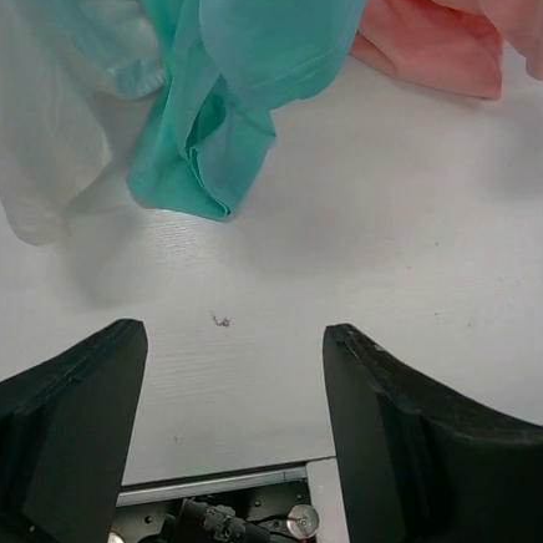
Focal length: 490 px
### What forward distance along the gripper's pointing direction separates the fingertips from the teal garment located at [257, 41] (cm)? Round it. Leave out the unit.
16

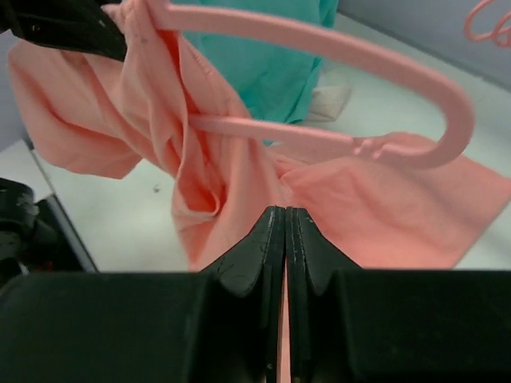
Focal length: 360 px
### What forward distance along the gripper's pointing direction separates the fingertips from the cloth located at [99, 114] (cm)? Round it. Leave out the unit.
16

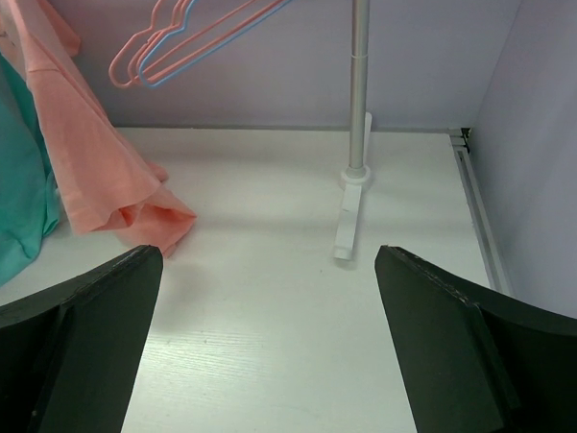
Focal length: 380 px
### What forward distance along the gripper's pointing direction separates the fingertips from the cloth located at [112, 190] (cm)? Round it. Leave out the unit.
23

